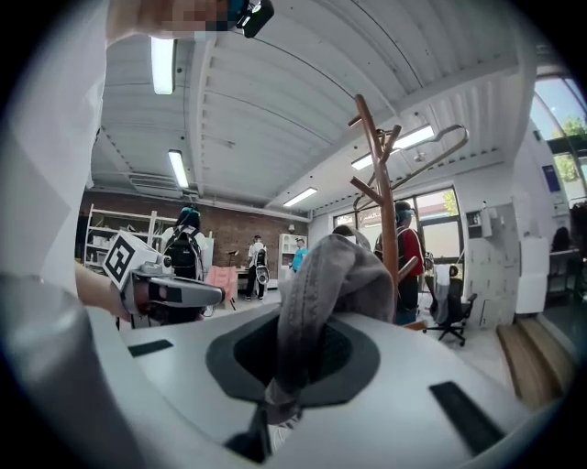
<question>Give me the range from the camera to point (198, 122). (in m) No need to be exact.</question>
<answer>The camera is 1.30 meters from point (198, 122).</answer>
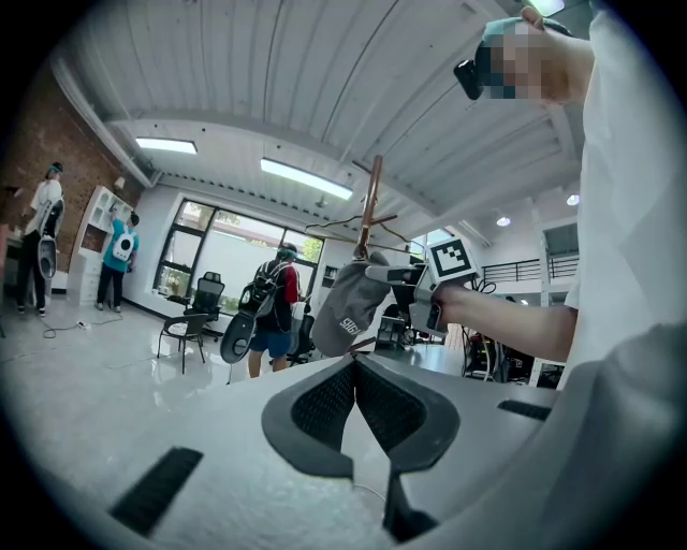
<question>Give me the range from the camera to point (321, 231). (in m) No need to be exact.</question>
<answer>The camera is 3.66 meters from point (321, 231).</answer>
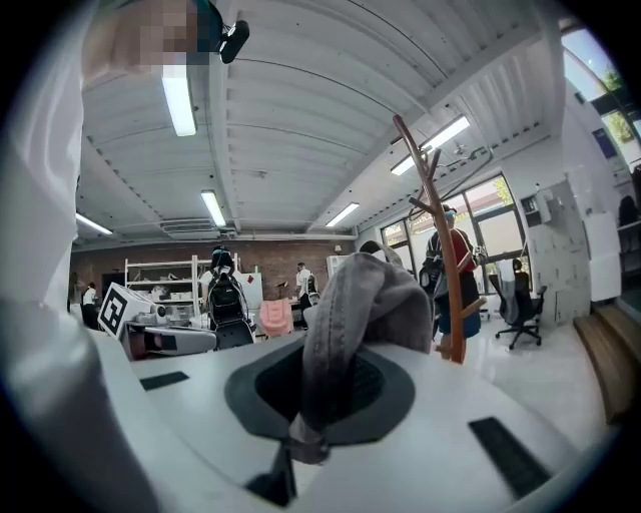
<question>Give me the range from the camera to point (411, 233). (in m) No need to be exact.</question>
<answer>The camera is 3.93 meters from point (411, 233).</answer>
